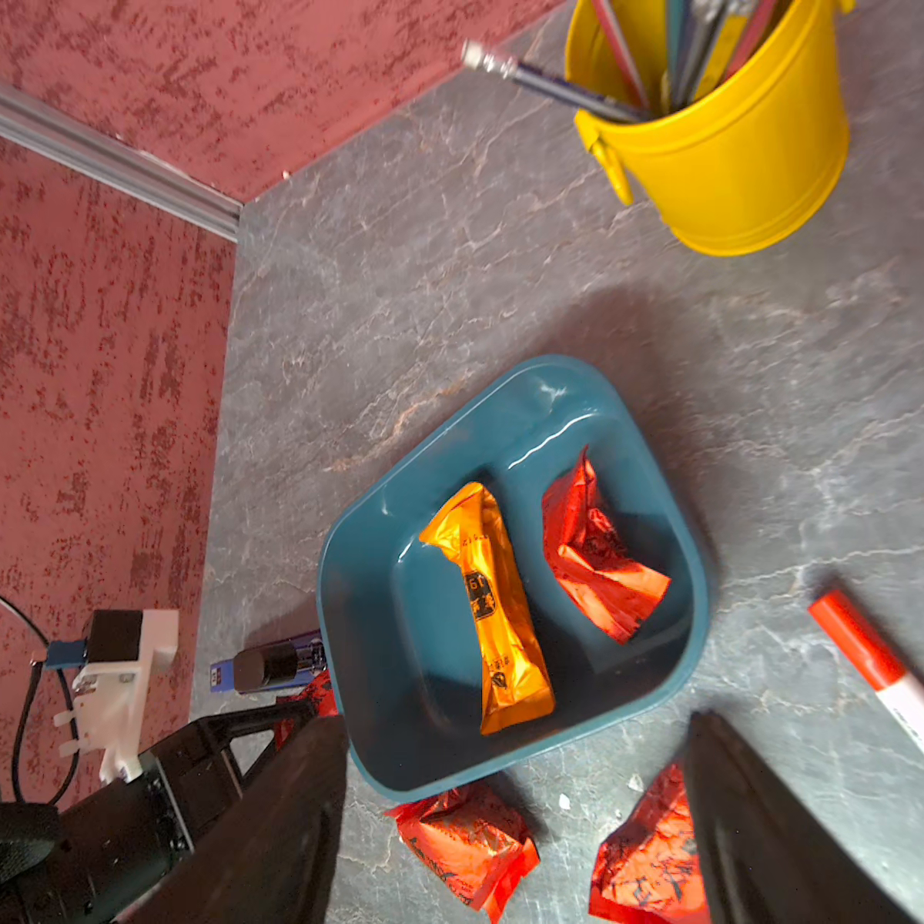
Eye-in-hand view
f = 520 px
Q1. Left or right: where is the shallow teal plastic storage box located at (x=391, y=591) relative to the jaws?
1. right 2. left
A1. 2

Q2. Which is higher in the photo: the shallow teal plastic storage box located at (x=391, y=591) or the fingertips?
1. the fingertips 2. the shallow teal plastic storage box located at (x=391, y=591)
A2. 2

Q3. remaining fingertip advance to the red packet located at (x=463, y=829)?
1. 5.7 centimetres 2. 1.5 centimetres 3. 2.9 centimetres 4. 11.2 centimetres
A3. 4

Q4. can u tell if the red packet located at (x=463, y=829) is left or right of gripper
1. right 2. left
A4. 2

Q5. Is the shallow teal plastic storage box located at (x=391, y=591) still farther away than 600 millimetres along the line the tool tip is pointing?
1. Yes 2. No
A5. 2

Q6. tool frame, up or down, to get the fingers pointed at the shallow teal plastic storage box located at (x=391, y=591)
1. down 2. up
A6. 1

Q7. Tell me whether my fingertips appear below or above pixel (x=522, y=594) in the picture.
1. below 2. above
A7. 1

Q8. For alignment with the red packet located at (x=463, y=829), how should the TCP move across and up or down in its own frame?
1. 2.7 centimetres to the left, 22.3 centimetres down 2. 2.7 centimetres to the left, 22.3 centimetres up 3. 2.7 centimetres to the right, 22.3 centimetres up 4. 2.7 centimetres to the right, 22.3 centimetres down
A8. 1

